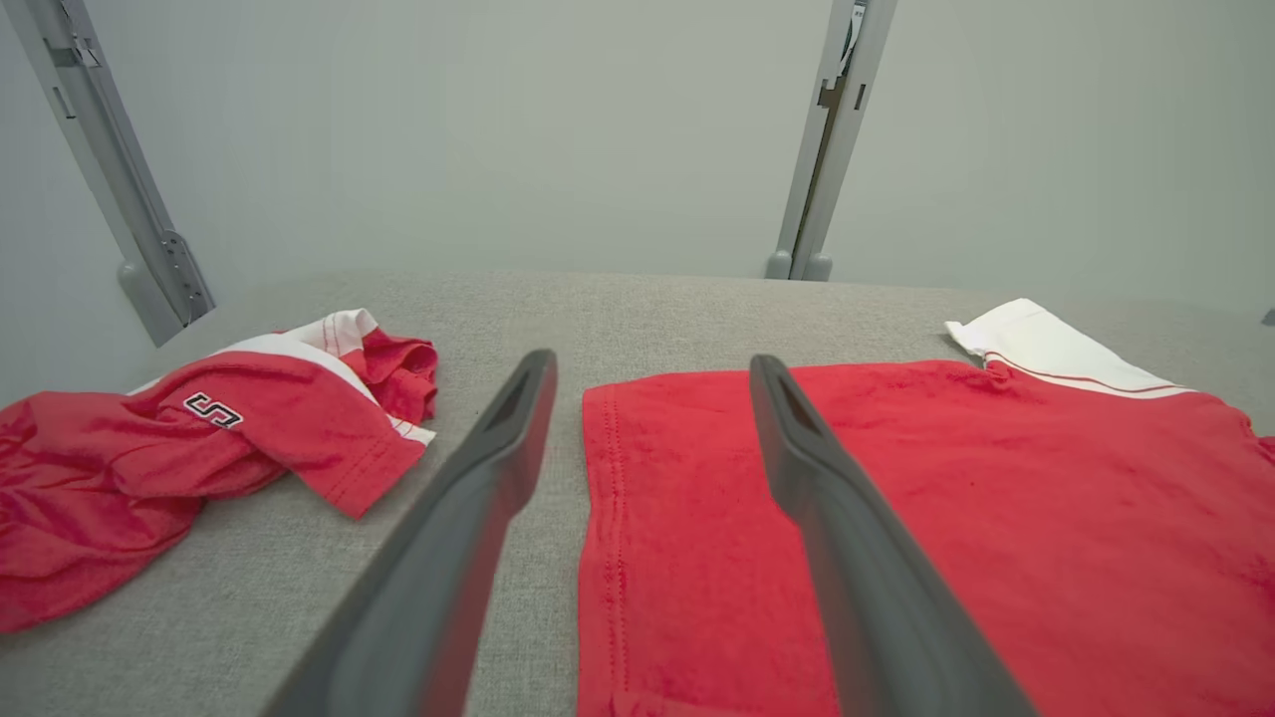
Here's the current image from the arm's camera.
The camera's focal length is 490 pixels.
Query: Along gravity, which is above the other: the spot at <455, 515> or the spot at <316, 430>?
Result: the spot at <455, 515>
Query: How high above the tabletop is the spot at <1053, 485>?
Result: 0.0 in
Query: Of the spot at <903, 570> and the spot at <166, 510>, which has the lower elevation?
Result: the spot at <166, 510>
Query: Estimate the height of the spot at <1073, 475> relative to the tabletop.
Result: 0.0 in
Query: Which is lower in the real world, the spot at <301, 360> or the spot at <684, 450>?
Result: the spot at <684, 450>
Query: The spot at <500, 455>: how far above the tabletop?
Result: 5.4 in
